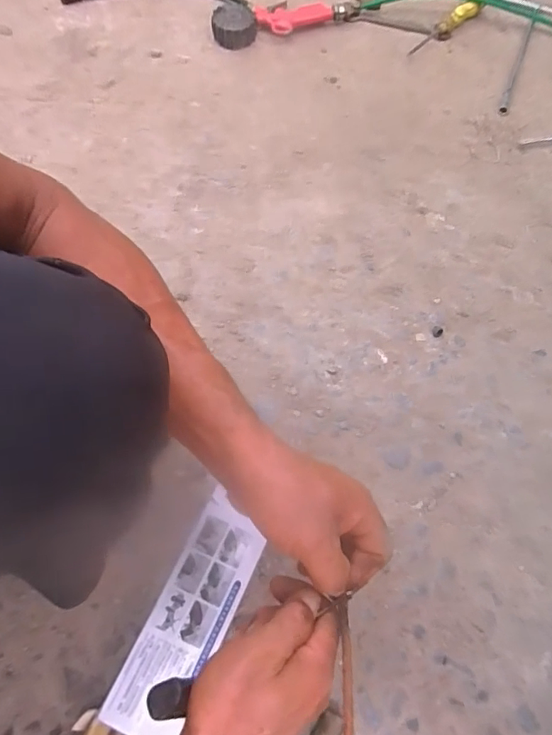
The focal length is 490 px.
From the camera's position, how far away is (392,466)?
1.868ft

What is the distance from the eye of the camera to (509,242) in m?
0.685

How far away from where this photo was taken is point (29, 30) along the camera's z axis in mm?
908

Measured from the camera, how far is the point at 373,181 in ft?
2.442

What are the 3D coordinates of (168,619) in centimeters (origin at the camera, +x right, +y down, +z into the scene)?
(-10.2, 24.1, 47.1)

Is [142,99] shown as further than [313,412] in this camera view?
Yes

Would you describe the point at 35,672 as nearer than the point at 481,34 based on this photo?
Yes

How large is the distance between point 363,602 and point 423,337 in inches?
13.00

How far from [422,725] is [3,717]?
40.2 cm

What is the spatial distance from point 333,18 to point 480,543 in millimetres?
889

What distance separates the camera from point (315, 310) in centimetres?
65.2

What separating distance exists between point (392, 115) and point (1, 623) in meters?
0.875

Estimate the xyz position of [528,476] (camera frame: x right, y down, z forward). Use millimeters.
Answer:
(294, 127, 551)

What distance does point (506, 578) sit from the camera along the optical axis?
510 mm

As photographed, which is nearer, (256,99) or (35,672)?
(35,672)

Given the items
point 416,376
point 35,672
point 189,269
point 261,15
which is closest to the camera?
point 35,672

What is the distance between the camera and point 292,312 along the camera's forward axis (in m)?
0.651

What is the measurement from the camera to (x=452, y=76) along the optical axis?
84.4 cm

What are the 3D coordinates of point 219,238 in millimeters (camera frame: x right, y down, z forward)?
(-78, -181, 704)

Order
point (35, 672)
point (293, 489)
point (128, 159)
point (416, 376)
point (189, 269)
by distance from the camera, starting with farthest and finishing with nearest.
point (128, 159) → point (189, 269) → point (416, 376) → point (35, 672) → point (293, 489)

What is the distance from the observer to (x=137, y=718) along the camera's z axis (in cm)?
43.9

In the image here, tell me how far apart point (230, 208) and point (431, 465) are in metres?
0.455

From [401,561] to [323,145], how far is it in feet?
1.999
